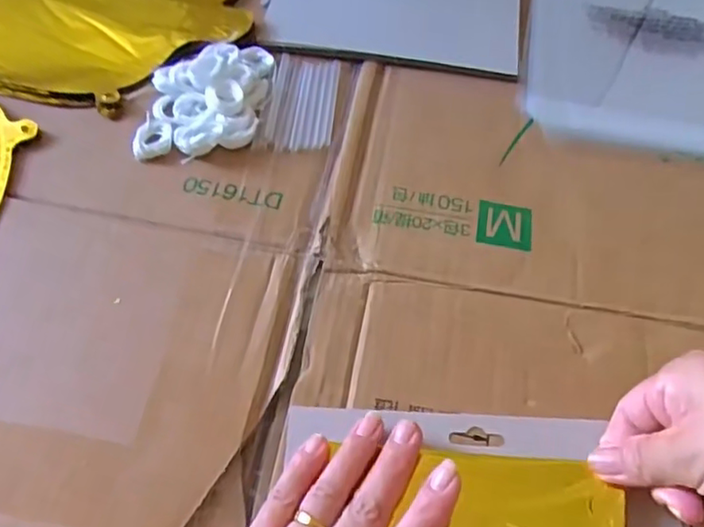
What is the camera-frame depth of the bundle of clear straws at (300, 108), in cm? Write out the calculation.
Edges: (305, 58), (293, 151)
Actual size across the line of sight ≈ 6.6 cm
Size in the image = √((305 - 293)² + (151 - 58)²) = 94 px
Focal length ≈ 620 px
Distance = focal length × actual size / size in the image = 620 × 6.6 / 94 = 43.5 cm
